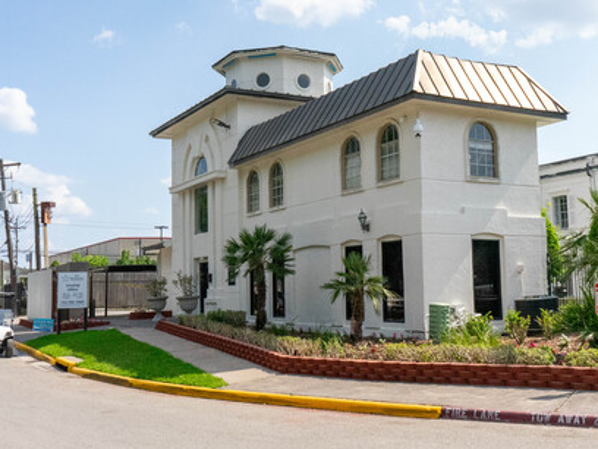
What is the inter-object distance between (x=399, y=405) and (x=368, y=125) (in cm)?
890

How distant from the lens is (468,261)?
1633cm

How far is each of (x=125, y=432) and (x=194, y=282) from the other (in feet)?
58.1

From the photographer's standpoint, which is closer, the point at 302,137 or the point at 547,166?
the point at 302,137

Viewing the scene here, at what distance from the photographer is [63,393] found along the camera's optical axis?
43.4ft

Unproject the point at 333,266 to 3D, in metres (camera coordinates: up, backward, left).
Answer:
(-1.10, -18.84, -0.92)

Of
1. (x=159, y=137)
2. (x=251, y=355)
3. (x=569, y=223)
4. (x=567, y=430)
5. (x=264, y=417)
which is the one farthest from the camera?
(x=569, y=223)

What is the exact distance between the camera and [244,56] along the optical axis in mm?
25810

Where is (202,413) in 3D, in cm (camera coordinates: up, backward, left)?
(-285, -1086, 145)

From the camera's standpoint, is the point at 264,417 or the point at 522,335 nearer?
the point at 264,417

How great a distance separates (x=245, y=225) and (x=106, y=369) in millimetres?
8776

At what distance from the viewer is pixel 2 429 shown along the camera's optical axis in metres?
9.46

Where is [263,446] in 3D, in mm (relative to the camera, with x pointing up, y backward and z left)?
(-2539, -8189, 409)

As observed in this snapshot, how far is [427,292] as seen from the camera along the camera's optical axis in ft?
51.4

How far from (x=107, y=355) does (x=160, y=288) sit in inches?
450

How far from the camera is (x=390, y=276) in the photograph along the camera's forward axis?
1693 centimetres

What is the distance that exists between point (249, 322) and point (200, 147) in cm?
734

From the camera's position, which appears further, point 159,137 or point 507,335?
point 159,137

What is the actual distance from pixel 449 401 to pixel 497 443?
2.42 m

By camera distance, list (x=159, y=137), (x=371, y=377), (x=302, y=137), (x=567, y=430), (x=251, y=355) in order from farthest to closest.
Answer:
(x=159, y=137), (x=302, y=137), (x=251, y=355), (x=371, y=377), (x=567, y=430)

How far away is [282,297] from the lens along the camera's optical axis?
70.8ft

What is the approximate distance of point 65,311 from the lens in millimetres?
26428

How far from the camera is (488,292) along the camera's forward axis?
54.7 feet
